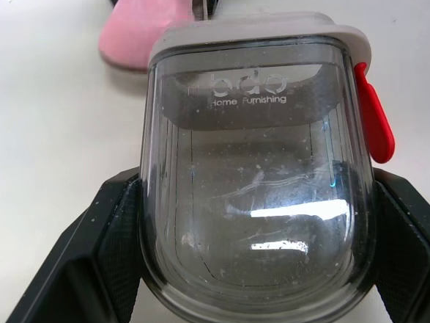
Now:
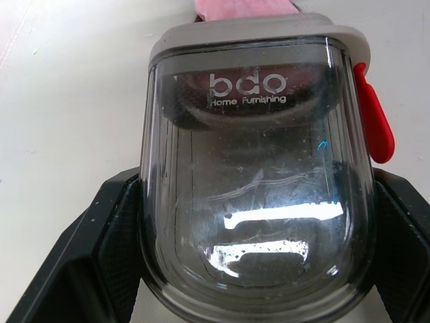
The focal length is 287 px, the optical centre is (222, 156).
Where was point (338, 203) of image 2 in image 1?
moved
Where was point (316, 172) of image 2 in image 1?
moved
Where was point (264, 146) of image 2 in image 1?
moved
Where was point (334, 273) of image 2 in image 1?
moved
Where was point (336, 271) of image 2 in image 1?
moved
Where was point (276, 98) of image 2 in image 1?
moved
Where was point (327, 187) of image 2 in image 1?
moved
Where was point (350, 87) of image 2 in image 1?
on the gripper
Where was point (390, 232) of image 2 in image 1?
on the gripper
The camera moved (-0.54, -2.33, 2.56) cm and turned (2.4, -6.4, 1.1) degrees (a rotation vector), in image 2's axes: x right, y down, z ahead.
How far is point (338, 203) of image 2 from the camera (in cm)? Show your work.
Same point in image 1: it moved, so can't triangulate
Estimated depth ≈ 7.3 cm
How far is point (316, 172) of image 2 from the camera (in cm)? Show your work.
Same point in image 1: it moved, so can't triangulate
Estimated depth ≈ 7.7 cm
